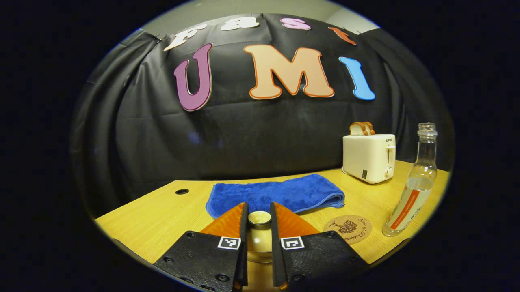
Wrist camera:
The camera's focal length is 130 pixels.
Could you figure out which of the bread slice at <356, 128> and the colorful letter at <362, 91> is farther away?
colorful letter

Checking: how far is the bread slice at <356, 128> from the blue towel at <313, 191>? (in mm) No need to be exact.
278

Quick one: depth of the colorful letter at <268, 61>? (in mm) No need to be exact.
389

